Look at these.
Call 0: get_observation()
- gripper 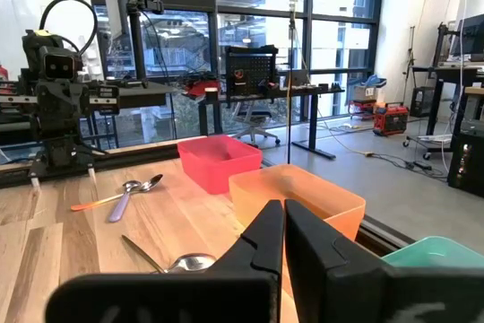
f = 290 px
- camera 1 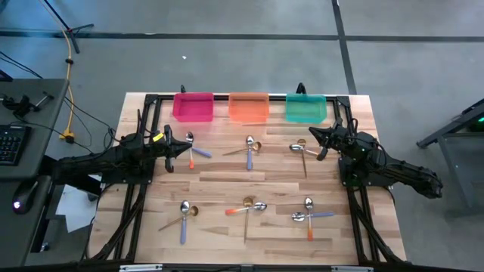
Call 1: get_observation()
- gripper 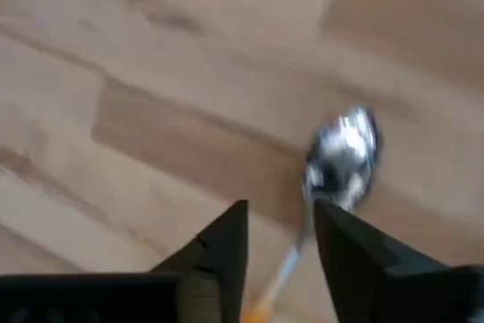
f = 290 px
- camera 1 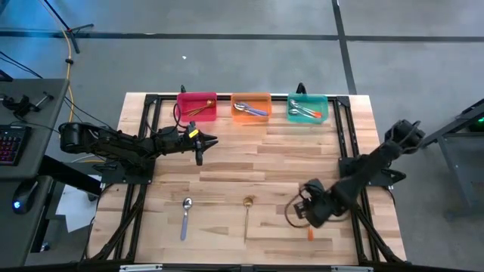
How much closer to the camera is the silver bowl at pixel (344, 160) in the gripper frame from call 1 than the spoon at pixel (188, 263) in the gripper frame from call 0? 21.9 cm
